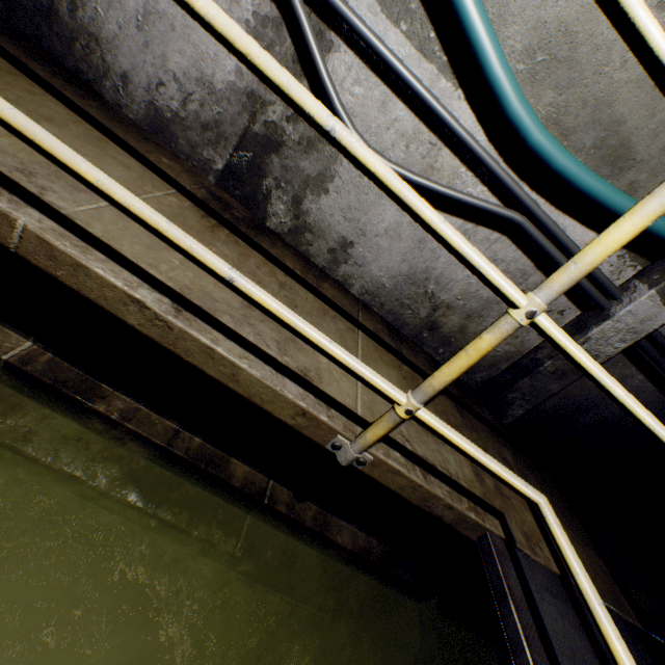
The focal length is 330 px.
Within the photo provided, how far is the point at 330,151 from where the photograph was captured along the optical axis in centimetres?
202

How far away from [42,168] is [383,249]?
1.76 meters

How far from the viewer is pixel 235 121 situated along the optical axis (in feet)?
6.52

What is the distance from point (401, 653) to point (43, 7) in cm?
405

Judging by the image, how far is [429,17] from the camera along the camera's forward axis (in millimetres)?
1686

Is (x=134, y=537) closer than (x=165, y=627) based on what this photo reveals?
No

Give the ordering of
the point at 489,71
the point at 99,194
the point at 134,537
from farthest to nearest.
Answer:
the point at 489,71
the point at 134,537
the point at 99,194

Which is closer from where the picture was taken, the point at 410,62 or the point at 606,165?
the point at 410,62

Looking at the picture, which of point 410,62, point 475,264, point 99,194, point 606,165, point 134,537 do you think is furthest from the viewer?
point 606,165

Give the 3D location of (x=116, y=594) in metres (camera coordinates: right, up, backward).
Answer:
(-0.83, -1.01, -1.28)

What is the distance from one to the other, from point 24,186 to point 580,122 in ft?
8.38

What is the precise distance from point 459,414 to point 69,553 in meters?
2.04

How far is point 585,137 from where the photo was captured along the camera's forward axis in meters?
1.86

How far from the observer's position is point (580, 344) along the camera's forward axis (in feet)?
7.38

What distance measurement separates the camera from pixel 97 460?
4.68 feet

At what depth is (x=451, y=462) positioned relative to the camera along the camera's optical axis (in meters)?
1.59

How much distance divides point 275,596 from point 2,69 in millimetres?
2713

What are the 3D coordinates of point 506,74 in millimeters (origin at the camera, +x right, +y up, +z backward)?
(864, 1282, -1650)

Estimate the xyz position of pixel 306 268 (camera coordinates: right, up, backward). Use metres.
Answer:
(-0.17, 0.42, -2.17)

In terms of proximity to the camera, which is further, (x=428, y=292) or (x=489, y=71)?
(x=428, y=292)

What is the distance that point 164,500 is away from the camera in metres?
1.49

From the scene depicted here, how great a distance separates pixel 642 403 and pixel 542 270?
1531 mm

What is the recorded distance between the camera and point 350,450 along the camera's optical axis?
1.21 meters
